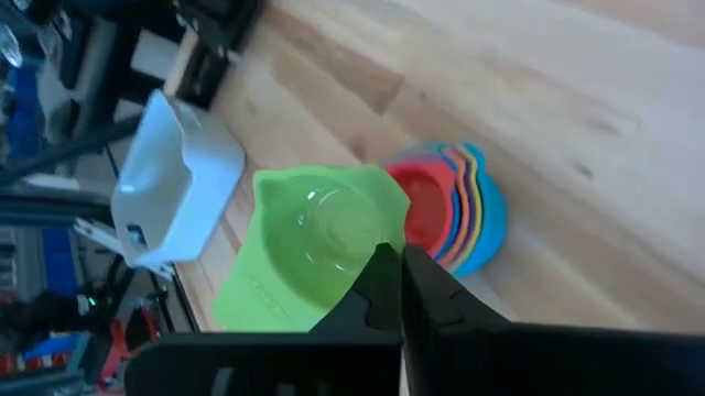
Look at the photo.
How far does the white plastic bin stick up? 0.079m
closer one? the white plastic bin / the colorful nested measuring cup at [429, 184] the colorful nested measuring cup
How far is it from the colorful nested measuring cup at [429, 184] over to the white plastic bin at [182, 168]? 0.433m
